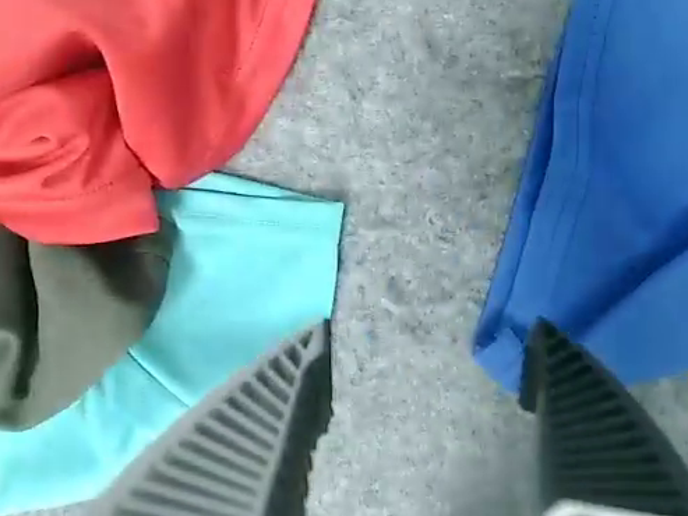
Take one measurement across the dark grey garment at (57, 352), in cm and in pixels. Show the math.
Actual size ≈ 6.3 cm
Edge pixels: (57, 411), (58, 246)
Apparent size = √((58 - 57)² + (411 - 246)²) = 165 px
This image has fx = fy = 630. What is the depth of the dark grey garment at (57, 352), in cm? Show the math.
Distance from the camera = focal length · actual size / apparent size = 630 · 6.3 / 165 = 24.1 cm
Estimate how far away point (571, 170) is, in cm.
25.1
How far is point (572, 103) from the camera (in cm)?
25.1
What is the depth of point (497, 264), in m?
0.254
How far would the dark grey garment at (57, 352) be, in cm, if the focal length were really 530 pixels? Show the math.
Distance from the camera = focal length · actual size / apparent size = 530 · 6.3 / 165 = 20.2 cm
